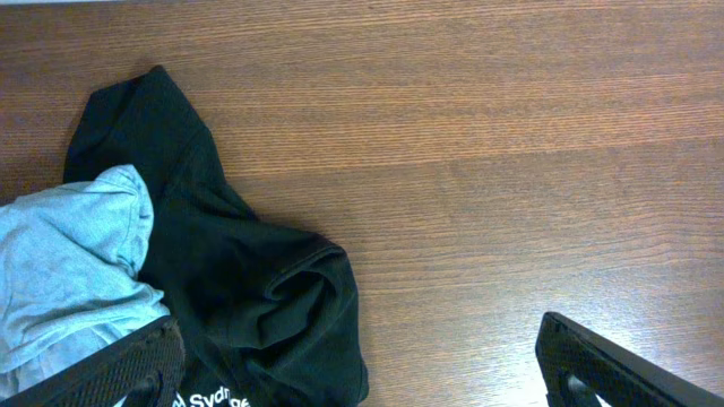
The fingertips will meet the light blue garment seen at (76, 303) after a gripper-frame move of 186 mm left, 90 mm down and 112 mm forward.
